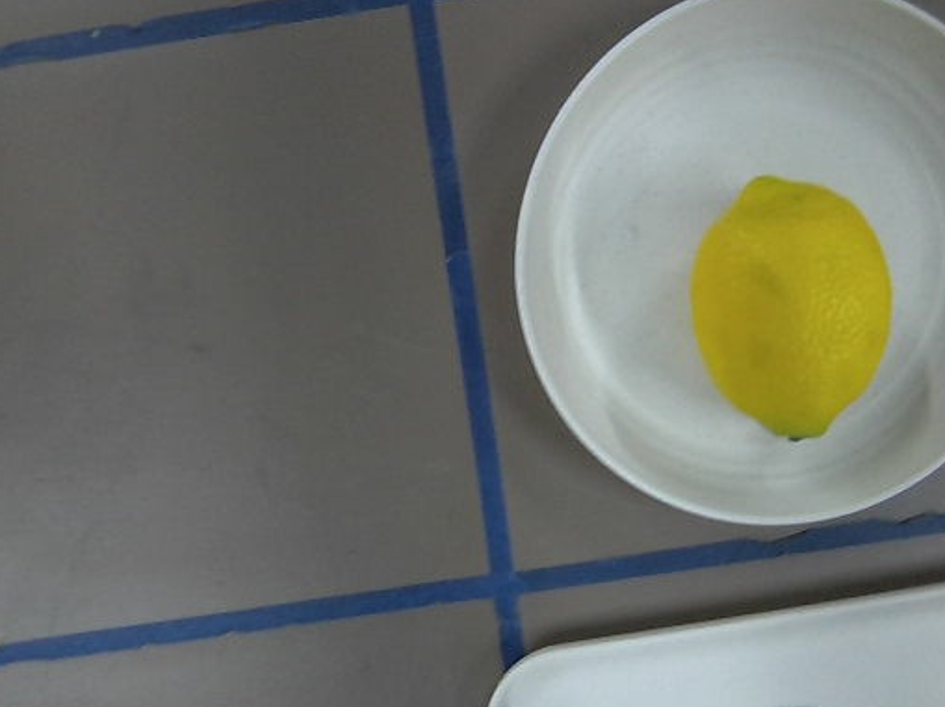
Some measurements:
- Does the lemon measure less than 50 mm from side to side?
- Nope
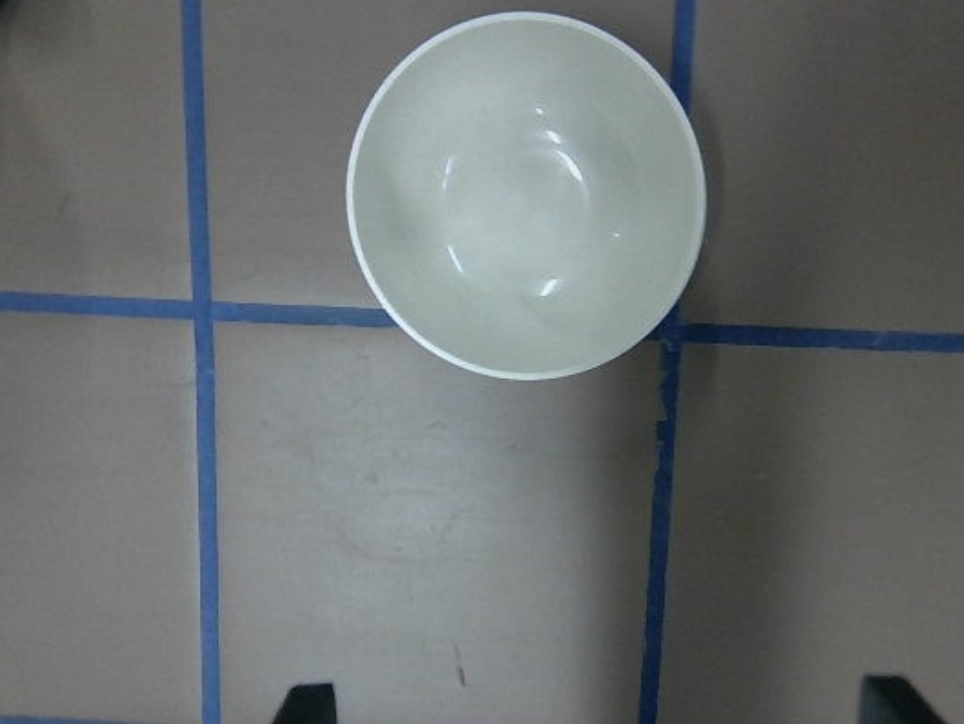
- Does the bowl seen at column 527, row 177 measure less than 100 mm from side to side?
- Nope
